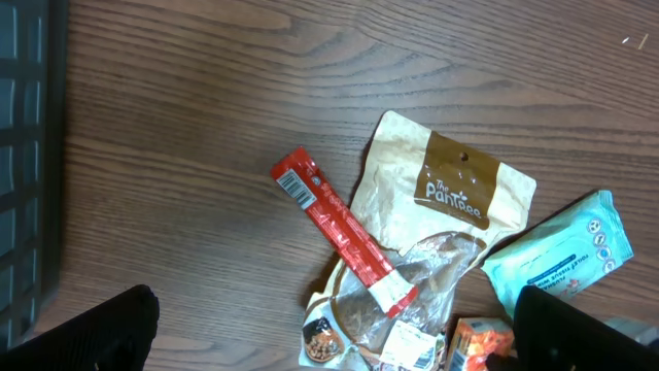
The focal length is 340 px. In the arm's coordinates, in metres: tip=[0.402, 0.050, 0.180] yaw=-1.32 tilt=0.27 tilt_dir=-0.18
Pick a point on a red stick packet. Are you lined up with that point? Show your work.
Red stick packet: at (296, 173)
Going straight down, the gripper lands at: (304, 182)
Offset right in the picture ≈ -0.007 m
Offset up in the picture ≈ 0.008 m
Picture right, in the arm's axes = (cos(yaw), sin(yaw)) = (cos(-1.32), sin(-1.32)) = (0.248, -0.969)
Picture up, in the arm's axes = (-sin(yaw), cos(yaw)) = (0.969, 0.248)
Move = offset right * picture right + offset up * picture up = -0.007 * (0.248, -0.969) + 0.008 * (0.969, 0.248) = (0.006, 0.009) m
Target = tip + move = (0.402, 0.050) + (0.006, 0.009) = (0.408, 0.059) m
Length of the move = sqrt(0.006^2 + 0.009^2) = 0.011 m
Lined up (within 0.02 m)? 0.011 < 0.02, so yes
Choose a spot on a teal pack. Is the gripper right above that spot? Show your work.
Teal pack: at (575, 247)
Going straight down, the gripper lands at: (304, 182)
Offset right in the picture ≈ 0.239 m
Offset up in the picture ≈ -0.060 m
Picture right, in the arm's axes = (cos(yaw), sin(yaw)) = (cos(-1.32), sin(-1.32)) = (0.248, -0.969)
Picture up, in the arm's axes = (-sin(yaw), cos(yaw)) = (0.969, 0.248)
Move = offset right * picture right + offset up * picture up = 0.239 * (0.248, -0.969) + (-0.060) * (0.969, 0.248) = (0.001, -0.246) m
Target = tip + move = (0.402, 0.050) + (0.001, -0.246) = (0.403, -0.196) m
Length of the move = sqrt(0.001^2 + (-0.246)^2) = 0.246 m
Lined up (within 0.02 m)? 0.246 >= 0.02, so no
